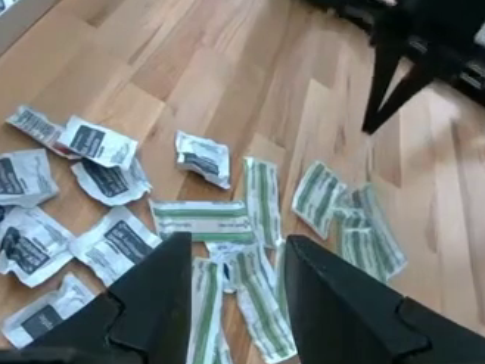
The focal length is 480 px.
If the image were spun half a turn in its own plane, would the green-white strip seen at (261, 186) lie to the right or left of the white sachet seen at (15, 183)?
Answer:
Left
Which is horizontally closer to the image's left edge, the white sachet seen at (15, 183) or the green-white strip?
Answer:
The white sachet
